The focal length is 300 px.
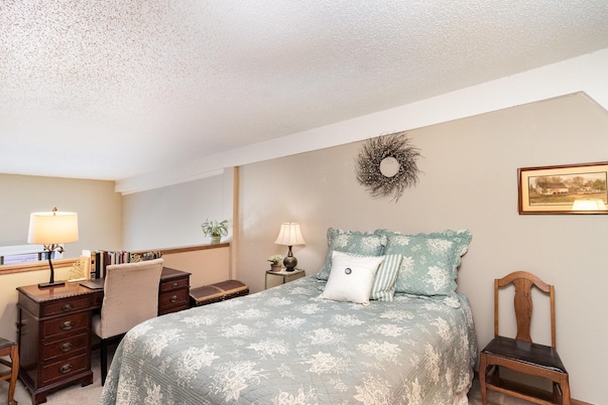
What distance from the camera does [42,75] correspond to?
218 cm

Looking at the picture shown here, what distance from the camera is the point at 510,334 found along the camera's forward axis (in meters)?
2.31

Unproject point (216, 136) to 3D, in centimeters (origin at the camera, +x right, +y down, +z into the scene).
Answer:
(-115, -86, 390)

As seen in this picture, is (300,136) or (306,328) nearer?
(306,328)

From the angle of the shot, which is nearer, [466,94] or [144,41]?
[144,41]

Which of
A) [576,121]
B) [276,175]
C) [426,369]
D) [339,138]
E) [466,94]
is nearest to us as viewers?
[426,369]

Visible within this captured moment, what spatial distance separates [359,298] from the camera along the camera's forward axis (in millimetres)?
2199

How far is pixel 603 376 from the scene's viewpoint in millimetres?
1986

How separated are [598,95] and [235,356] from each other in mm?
2770

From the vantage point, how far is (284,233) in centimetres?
351

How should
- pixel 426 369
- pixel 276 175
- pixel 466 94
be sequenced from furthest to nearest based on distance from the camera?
pixel 276 175, pixel 466 94, pixel 426 369

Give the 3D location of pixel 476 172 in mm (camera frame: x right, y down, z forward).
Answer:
(1427, -247, 2508)

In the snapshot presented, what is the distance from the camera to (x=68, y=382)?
7.49 ft

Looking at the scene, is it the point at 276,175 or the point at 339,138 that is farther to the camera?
the point at 276,175

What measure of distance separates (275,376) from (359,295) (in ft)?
3.70

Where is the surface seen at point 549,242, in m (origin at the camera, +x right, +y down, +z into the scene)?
(1.77, 0.29, 2.20)

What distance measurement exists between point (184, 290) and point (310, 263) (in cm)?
143

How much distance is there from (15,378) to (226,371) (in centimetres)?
200

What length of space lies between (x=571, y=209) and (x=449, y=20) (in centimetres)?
156

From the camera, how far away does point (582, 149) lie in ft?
6.88

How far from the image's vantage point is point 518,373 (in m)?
2.31

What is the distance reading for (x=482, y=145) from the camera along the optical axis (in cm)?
248

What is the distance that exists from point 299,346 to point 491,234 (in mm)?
1846
